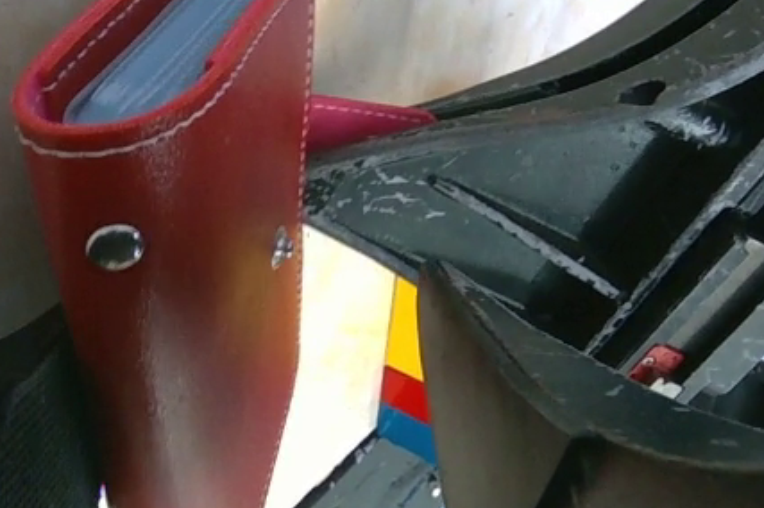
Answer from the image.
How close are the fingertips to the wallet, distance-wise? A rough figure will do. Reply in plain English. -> Estimated at 57 mm.
